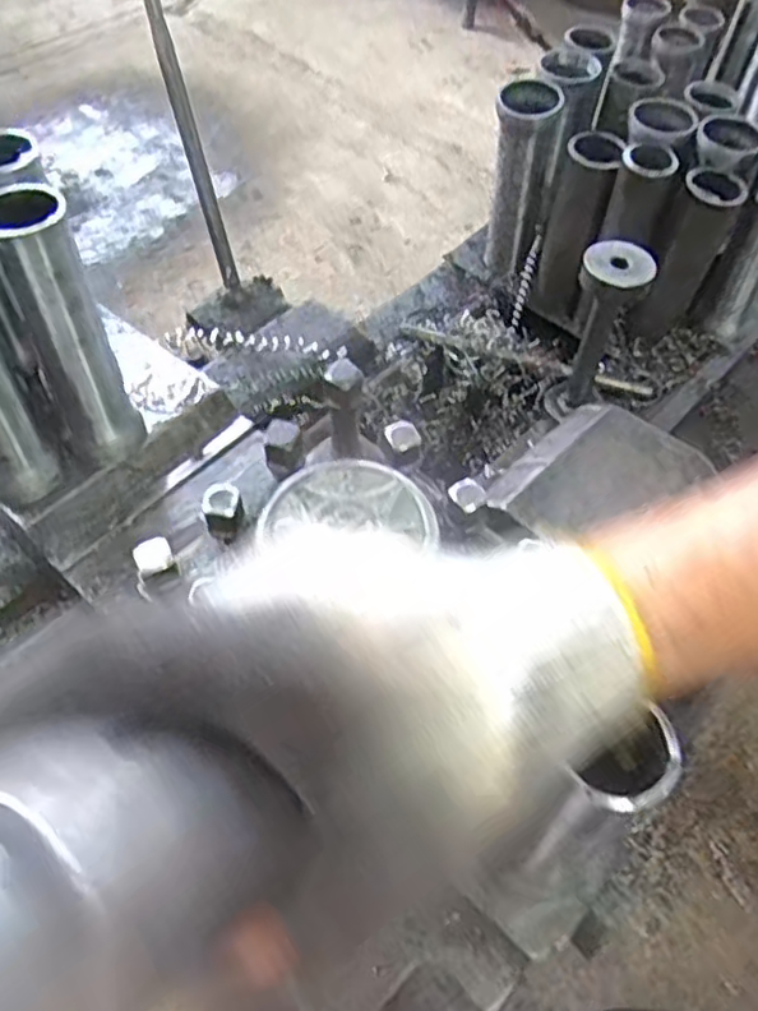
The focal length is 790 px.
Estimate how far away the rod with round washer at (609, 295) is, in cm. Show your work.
Opposite edges: (597, 242), (590, 400)
Real size ≈ 13.4 cm
Size in pixels = √((597 − 590)² + (400 − 242)²) = 158 px
Depth = focal length × real size / size in pixels = 790 × 13.4 / 158 = 67.0 cm
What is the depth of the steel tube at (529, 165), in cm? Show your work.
Opposite edges: (529, 76), (516, 275)
Real size ≈ 19.7 cm
Size in pixels = √((529 − 516)² + (275 − 76)²) = 199 px
Depth = focal length × real size / size in pixels = 790 × 19.7 / 199 = 78.2 cm
